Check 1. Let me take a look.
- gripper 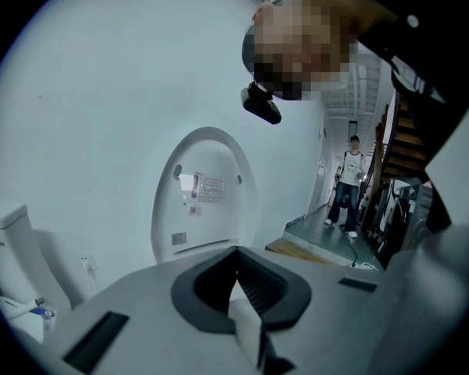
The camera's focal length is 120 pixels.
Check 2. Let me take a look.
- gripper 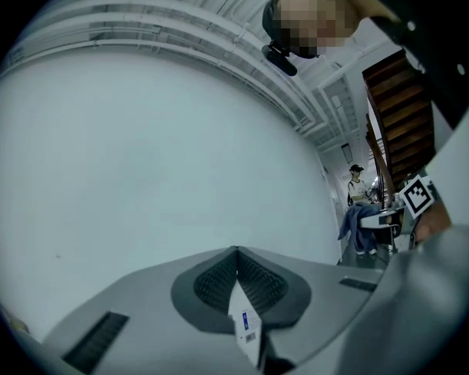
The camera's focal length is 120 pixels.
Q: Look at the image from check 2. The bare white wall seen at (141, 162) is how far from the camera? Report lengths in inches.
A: That's 13.8 in.
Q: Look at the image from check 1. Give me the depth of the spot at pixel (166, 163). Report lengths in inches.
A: Maybe 11.1 in.
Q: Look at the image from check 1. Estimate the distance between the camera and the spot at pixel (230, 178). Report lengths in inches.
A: Somewhere near 18.8 in.
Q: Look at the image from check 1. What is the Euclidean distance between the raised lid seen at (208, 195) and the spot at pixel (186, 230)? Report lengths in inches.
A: My estimate is 5.9 in.
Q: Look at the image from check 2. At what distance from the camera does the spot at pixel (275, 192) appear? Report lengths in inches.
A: Roughly 29.0 in from the viewpoint.
